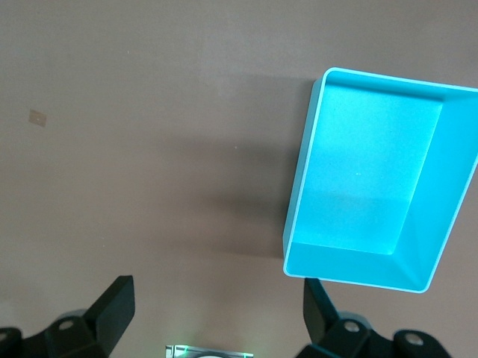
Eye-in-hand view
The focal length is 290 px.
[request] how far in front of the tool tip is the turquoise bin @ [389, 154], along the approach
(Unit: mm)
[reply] 348 millimetres.
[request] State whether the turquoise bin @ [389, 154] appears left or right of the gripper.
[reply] Right.
